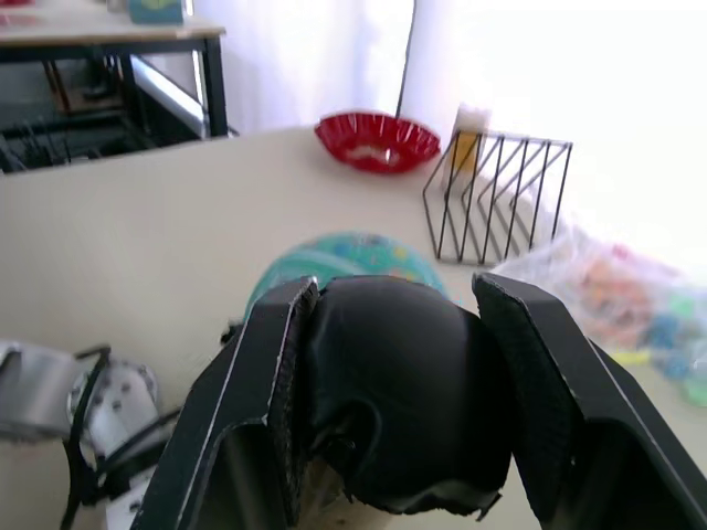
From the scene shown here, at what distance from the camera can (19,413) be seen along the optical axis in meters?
0.268

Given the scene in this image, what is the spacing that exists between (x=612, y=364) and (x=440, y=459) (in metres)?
0.029

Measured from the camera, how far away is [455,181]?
74.9 centimetres

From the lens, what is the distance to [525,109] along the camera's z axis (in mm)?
833

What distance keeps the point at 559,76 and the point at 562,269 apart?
0.401 meters

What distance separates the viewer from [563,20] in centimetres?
73.2

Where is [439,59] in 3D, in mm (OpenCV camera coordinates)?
(184, -450, 958)

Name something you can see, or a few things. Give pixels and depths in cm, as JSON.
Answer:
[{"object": "black handle", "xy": [392, 385], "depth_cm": 6.6}]

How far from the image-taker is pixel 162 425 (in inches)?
10.27

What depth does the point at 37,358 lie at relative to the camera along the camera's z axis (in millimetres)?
288

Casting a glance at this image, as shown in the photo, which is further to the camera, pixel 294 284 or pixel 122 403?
pixel 122 403

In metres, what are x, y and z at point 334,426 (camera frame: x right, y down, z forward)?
(-0.003, 0.025, 0.066)

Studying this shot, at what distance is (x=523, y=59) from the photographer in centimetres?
80.8

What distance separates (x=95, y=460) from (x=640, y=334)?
0.545m

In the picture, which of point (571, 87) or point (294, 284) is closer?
point (294, 284)

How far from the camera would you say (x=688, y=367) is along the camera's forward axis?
1.505 ft

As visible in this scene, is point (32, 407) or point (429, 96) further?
point (429, 96)
